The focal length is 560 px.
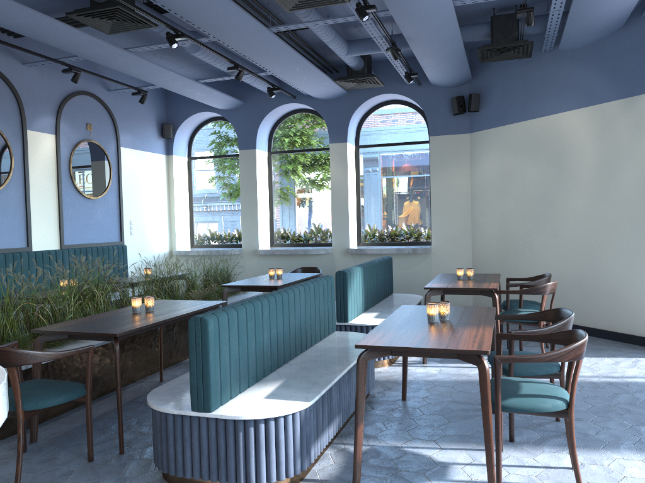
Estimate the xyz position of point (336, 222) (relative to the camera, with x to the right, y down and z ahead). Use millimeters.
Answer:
(228, -309, 8984)

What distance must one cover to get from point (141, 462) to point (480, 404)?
2.46 m

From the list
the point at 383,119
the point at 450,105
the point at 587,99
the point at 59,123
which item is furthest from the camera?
the point at 383,119

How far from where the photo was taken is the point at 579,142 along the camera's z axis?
6609 millimetres

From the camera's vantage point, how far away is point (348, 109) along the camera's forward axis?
8.85 m

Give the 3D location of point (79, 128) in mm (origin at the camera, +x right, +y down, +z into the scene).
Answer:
(-3431, -1593, 7872)

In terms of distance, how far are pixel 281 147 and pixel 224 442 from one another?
7.39 meters

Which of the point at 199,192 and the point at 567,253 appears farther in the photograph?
the point at 199,192

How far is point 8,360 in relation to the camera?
302 centimetres

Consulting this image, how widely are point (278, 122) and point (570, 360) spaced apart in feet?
25.2

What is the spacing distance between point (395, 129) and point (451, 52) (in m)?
2.54

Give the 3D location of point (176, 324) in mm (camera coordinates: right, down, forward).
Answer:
(-1496, 850, 5731)

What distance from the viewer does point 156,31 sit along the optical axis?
618 centimetres

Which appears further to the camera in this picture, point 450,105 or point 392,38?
point 450,105

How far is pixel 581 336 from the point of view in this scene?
120 inches

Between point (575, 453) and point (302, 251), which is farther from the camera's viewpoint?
point (302, 251)

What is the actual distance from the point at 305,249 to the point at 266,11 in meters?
3.79

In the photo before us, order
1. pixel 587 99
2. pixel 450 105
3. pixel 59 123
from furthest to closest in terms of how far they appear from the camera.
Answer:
pixel 450 105 > pixel 59 123 > pixel 587 99

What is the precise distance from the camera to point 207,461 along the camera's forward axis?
2924mm

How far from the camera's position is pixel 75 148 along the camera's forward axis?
25.5 ft

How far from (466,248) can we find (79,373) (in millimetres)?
5743

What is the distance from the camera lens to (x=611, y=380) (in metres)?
4.79

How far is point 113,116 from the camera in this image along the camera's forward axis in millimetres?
8537
